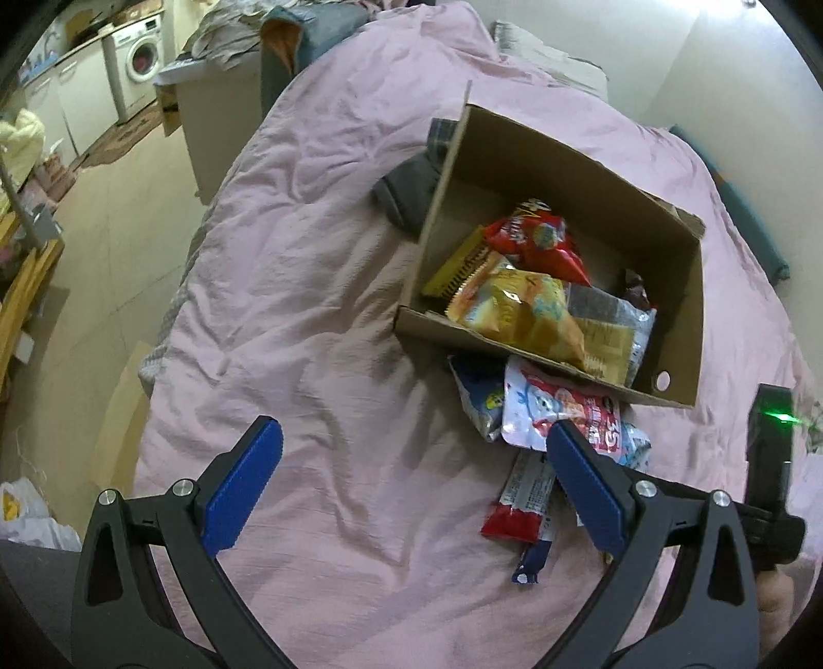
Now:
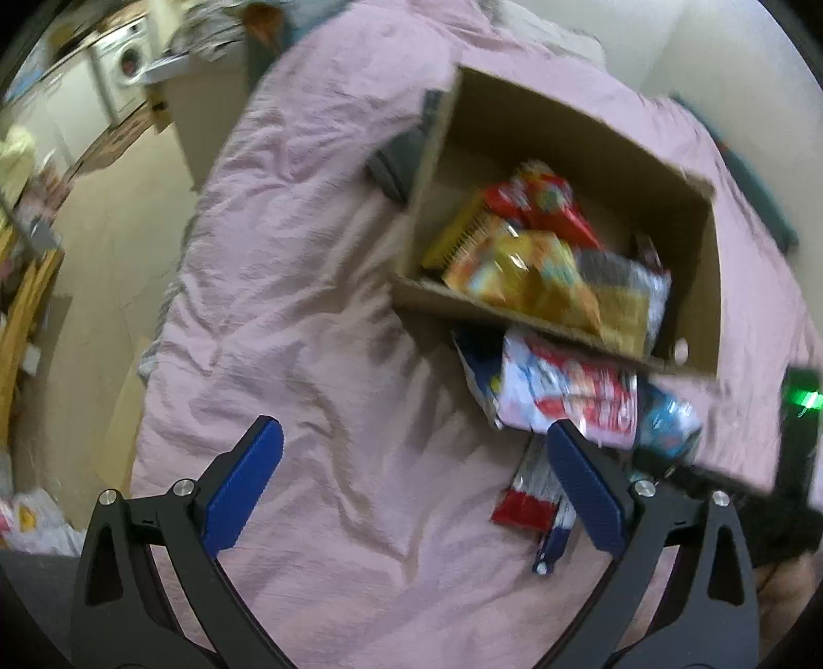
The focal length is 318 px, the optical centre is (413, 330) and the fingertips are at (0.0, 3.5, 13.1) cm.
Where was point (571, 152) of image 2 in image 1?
[569, 188]
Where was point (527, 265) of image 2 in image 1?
[520, 299]
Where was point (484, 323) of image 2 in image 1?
[481, 351]
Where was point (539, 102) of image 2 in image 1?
[542, 144]
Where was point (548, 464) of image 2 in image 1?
[533, 481]
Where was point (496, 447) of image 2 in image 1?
[483, 466]
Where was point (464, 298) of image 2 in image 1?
[461, 328]
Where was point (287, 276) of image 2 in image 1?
[294, 294]
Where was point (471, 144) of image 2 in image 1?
[476, 179]
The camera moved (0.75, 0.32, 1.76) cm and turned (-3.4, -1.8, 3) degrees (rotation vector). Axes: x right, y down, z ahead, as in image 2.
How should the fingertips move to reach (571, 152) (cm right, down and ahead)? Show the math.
Same point in image 1: (569, 188)
Lens distortion: too large to triangulate
Depth by eye ≈ 23.2 cm
Right of the camera ≈ 14.5 cm
Down from the camera ≈ -16.4 cm
Offset = (right, down, depth) - fingertips = (14.5, -16.4, 23.2) - (0.0, 3.5, 13.1) = (14.5, -19.9, 10.1) cm
Would closing now pinch that exact spot? no
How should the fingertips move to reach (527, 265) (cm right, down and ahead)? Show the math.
Same point in image 1: (520, 299)
Lens distortion: small
Without the rotation = (520, 299) rotated by (3.4, 1.8, -3) degrees = (530, 273)
Shift in y = 273 - 265 = 8 px, too small to triangulate
Depth by eye ≈ 17.3 cm
Right of the camera ≈ 6.6 cm
Down from the camera ≈ -3.8 cm
Offset = (right, down, depth) - fingertips = (6.6, -3.8, 17.3) - (0.0, 3.5, 13.1) = (6.6, -7.3, 4.2) cm
Would closing now pinch that exact spot? no
